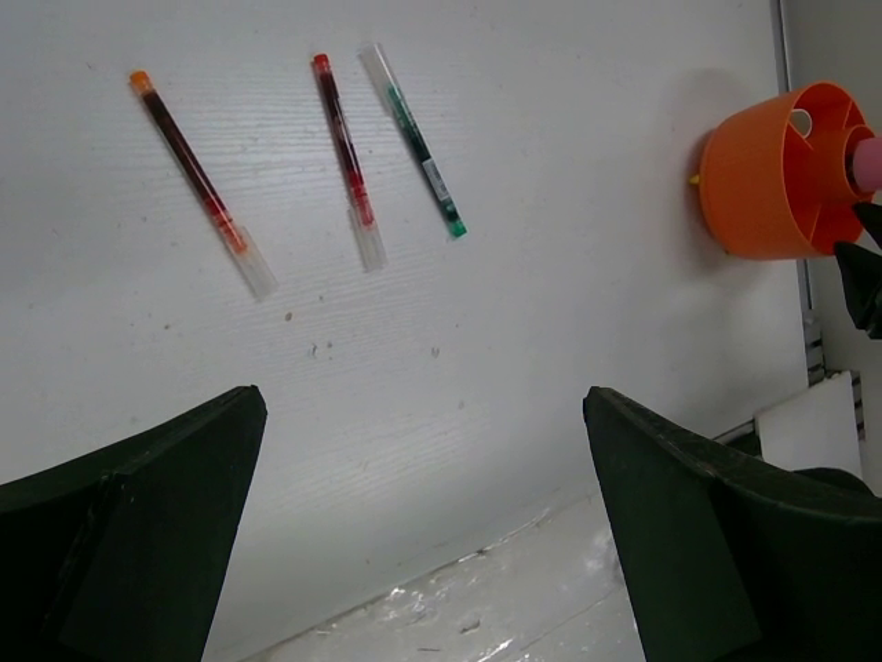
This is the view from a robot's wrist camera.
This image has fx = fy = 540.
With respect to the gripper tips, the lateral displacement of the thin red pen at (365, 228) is 0.047 m to the left.
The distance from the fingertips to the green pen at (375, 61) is 0.302 m.
